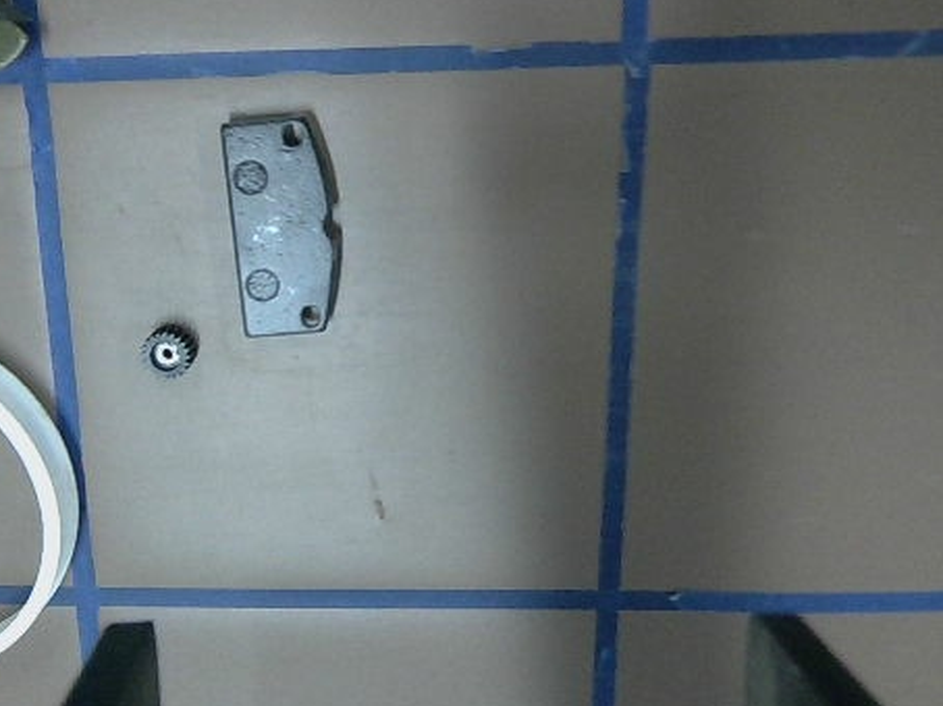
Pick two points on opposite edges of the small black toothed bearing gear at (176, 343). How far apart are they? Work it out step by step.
Real size ≈ 2.3 cm
Edge pixels: (153, 368), (189, 331)
Size in the image = sqrt((189 - 153)^2 + (368 - 331)^2) = 52 px
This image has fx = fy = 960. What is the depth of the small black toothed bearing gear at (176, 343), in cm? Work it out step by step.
Depth = focal length * real size / size in the image = 960 * 2.3 / 52 = 42.5 cm
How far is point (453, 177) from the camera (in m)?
0.392
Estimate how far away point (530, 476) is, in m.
0.422
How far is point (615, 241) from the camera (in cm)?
39.5
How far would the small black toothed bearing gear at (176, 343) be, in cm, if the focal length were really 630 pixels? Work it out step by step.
Depth = focal length * real size / size in the image = 630 * 2.3 / 52 = 27.9 cm
